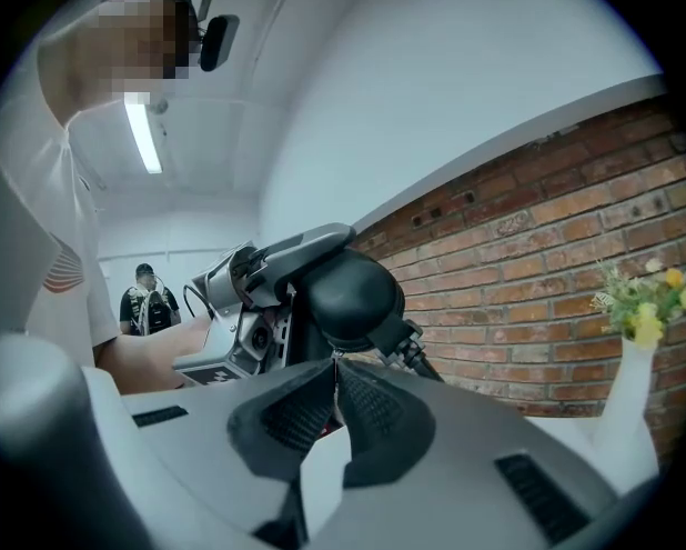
The camera is separated from the point at [231, 336] by 0.10m.
The camera is separated from the point at [464, 273] by 0.45m.
The camera is separated from the point at [466, 328] by 0.44m.
The camera is separated from the point at [391, 146] by 0.45m.
The camera is separated from the point at [198, 191] by 1.89m.
